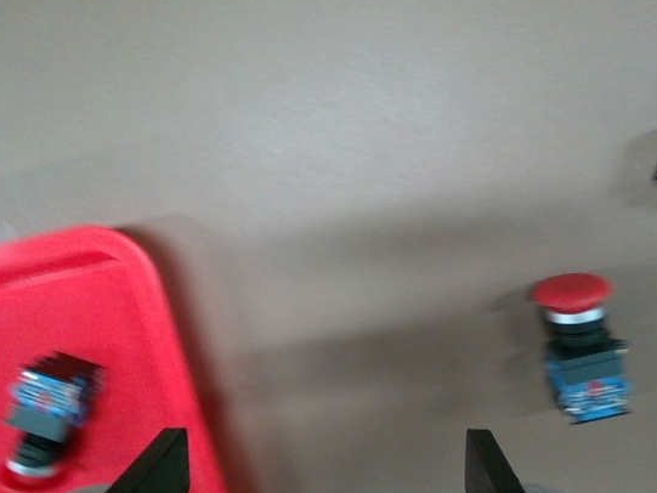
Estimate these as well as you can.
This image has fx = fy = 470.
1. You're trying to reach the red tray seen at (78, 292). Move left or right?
Left.
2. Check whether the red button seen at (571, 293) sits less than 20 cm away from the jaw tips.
Yes.
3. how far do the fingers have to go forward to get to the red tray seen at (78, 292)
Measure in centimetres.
About 13.5 cm.
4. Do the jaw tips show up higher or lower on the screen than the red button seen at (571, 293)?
Lower.
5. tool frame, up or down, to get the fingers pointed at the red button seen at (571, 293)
Up.
